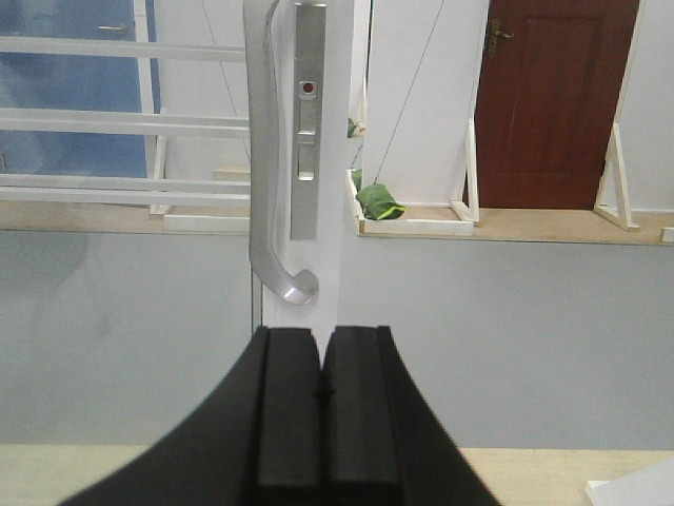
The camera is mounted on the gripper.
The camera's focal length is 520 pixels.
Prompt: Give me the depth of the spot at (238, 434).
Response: I'd estimate 77 millimeters.

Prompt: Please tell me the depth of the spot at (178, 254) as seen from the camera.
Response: I'd say 553 millimeters.

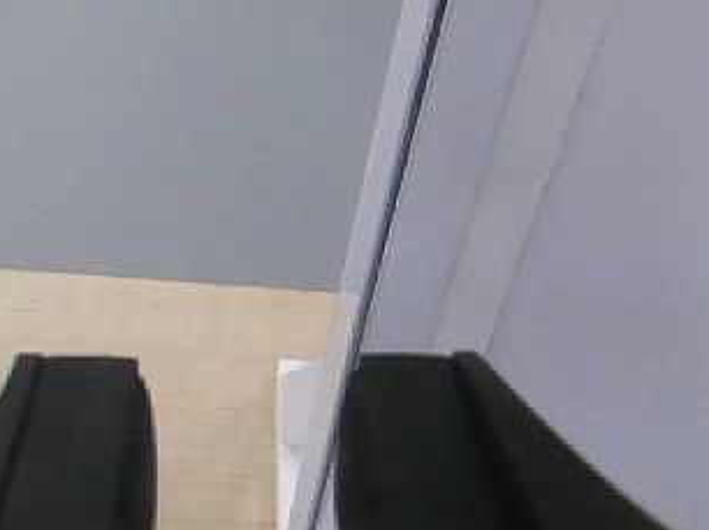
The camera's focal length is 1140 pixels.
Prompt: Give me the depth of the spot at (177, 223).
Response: I'd estimate 1500 millimeters.

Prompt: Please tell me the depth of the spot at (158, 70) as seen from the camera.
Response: I'd say 1714 millimeters.

